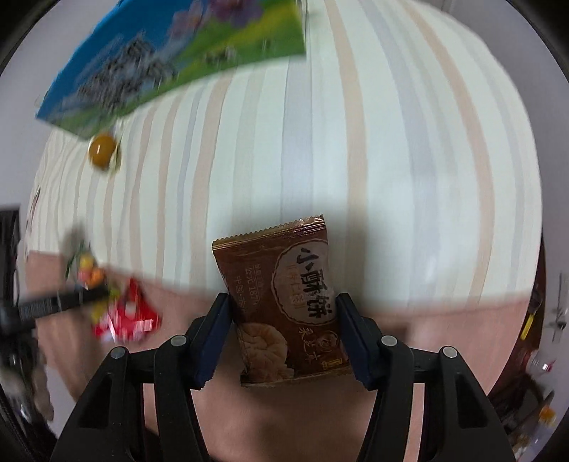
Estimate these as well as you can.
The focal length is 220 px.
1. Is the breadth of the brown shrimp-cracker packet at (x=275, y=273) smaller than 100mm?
yes
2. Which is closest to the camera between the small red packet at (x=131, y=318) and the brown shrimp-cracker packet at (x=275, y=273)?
brown shrimp-cracker packet
